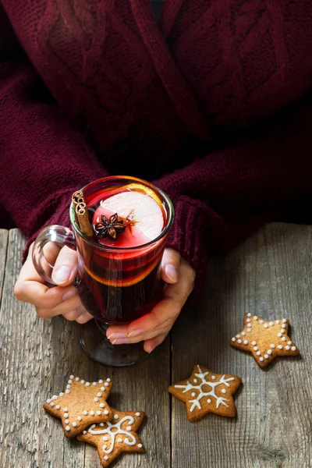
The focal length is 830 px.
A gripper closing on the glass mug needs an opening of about 10 centimetres.
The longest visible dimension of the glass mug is 16 centimetres.
